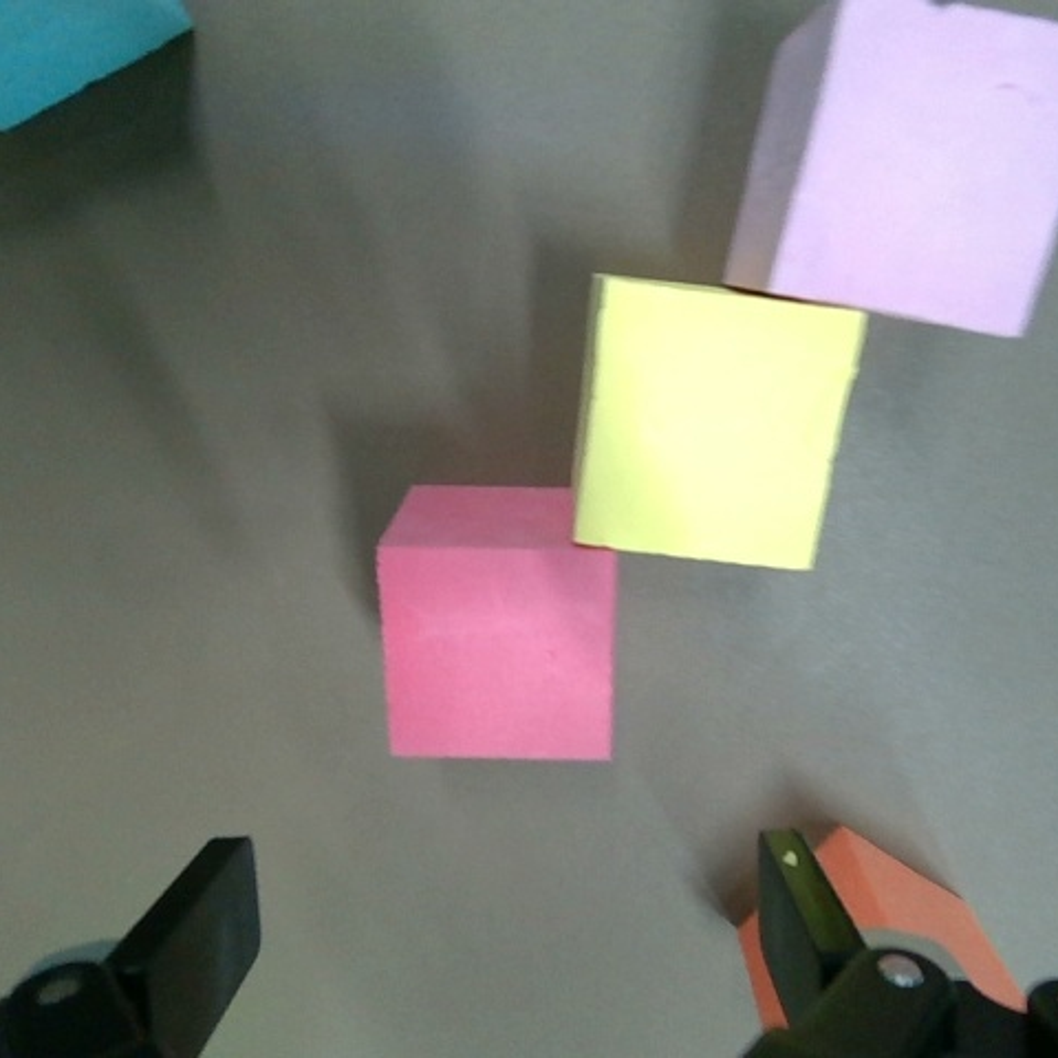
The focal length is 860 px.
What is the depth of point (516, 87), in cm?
22.7
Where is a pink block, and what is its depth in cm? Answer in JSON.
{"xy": [499, 611], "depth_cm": 21.3}
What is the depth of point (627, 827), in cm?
30.3
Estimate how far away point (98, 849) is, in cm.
30.3
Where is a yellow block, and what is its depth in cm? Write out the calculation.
Position in the image: (715, 386)
Edge pixels: (699, 558), (730, 291)
Apparent span = √((730 - 699)² + (558 - 291)²) = 269 px
Real span ≈ 6.3 cm
Distance = focal length × real span / apparent span = 860 × 6.3 / 269 = 20.1 cm
